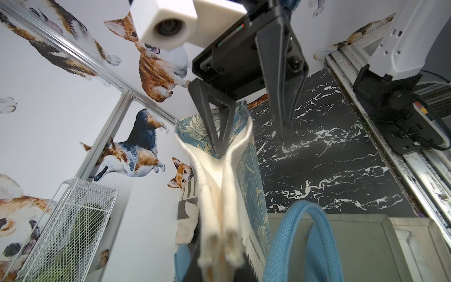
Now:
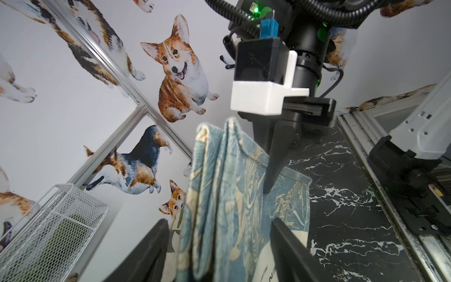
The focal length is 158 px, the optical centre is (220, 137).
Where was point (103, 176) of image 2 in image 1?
[107, 166]
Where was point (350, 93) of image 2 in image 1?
[336, 28]
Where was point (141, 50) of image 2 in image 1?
[108, 31]
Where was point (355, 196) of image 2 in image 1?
[344, 132]
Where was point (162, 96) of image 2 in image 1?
[144, 77]
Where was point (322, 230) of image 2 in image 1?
[315, 170]
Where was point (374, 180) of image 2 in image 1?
[362, 113]
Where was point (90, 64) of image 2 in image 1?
[61, 59]
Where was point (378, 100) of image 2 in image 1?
[366, 28]
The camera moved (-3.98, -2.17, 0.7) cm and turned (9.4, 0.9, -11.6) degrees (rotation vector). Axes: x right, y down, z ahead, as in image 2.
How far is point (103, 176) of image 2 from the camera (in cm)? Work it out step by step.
Match in image 1: (107, 166)
Lens distortion: small
Corrected for the turn = (107, 166) rotated by (-9.4, -0.9, 11.6) degrees = (93, 169)
Disparity in x = 93 − 103 = -10 px
Pixels from centre = 93 − 220 = -127 px
Depth = (focal length × move right − pixels from centre × move ahead) / disparity = (158 × (-3.98) − (-127) × 0.7) / (-10) = (-628.84 − (-88.9)) / (-10) = -539.94 / (-10) = 54.0 cm
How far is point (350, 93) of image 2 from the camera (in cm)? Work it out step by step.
Match in image 1: (336, 28)
Lens distortion: small, but non-square pixels can throw off triangulation
Depth ≈ 57.0 cm
